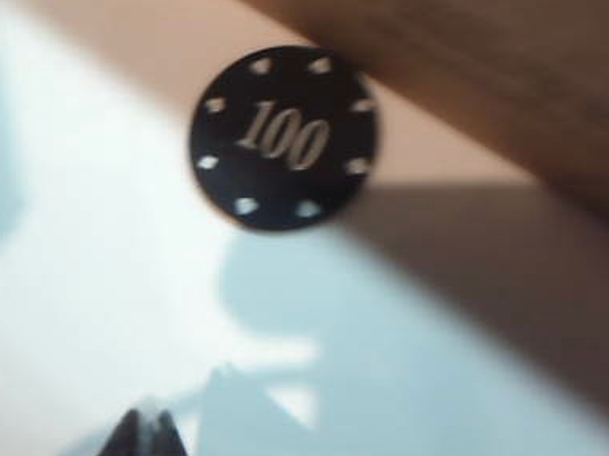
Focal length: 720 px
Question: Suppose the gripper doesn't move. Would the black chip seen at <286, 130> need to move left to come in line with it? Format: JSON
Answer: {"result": true}

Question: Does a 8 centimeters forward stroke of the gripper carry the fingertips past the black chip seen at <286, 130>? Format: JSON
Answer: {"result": true}

